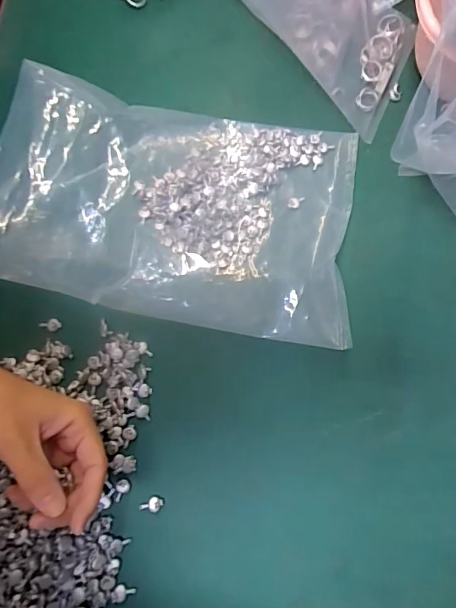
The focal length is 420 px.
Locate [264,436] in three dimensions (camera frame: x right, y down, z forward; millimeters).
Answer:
(32, 110, 356)

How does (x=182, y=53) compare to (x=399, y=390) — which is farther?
(x=182, y=53)

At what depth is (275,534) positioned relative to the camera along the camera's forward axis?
1.110ft

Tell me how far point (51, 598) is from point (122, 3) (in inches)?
21.98

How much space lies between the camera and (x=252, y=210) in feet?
1.269

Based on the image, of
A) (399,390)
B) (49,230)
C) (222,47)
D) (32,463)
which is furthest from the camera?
(222,47)

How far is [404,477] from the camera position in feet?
1.096

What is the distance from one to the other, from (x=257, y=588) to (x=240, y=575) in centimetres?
1.6

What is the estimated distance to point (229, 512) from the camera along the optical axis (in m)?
0.346

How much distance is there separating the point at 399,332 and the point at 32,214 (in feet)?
0.998

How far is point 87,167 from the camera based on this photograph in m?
0.318

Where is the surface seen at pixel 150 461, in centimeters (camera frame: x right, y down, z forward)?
(-6.1, 12.7, 35.6)

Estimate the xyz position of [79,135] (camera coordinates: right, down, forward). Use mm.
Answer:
(-110, -129, 323)

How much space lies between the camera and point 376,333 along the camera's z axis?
35.8cm

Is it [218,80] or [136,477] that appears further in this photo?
[218,80]

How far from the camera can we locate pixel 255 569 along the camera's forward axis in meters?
0.335

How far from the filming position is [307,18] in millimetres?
409

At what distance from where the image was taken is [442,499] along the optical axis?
331mm

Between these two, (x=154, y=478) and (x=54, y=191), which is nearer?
(x=54, y=191)

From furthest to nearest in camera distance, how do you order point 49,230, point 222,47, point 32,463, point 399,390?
point 222,47, point 399,390, point 49,230, point 32,463

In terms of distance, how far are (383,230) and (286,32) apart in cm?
24.0

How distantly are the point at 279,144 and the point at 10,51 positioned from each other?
0.297 meters

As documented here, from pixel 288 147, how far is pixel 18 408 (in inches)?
12.19
